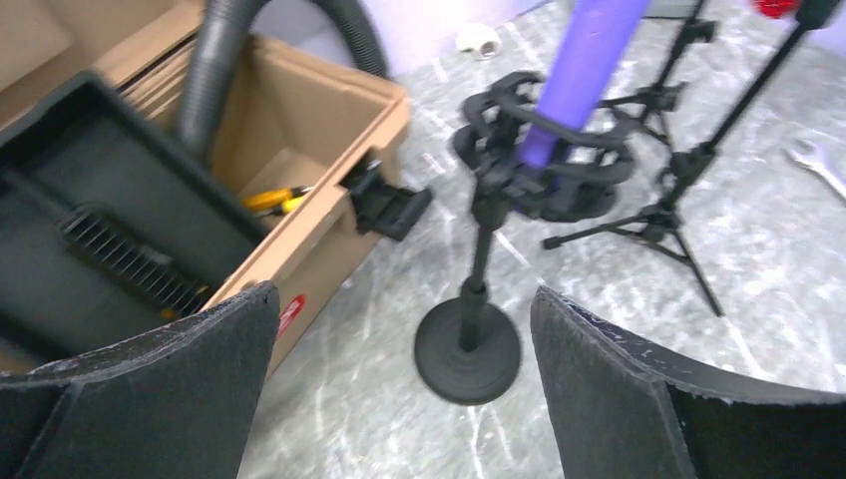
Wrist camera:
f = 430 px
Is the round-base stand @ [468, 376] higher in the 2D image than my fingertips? No.
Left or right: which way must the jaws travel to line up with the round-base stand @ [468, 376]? It's right for the round-base stand @ [468, 376].
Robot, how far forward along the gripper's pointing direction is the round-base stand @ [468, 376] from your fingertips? Still 8.1 cm.
